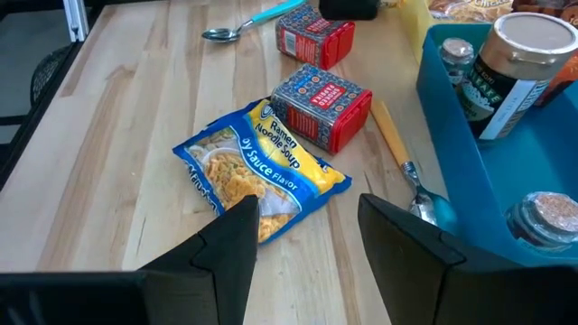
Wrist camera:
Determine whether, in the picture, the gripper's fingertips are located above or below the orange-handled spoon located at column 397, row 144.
below

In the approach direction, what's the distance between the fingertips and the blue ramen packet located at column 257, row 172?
about 13.8 cm

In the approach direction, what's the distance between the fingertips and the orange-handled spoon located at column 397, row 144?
about 19.0 cm

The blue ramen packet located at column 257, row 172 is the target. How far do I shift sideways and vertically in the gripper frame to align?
3.6 cm left and 4.2 cm down

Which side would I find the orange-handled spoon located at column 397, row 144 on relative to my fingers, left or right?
right

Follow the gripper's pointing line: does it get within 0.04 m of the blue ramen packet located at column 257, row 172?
no

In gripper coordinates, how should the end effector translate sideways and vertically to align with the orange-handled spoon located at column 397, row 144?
10.1 cm right and 3.3 cm down

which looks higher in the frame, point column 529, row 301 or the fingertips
the fingertips

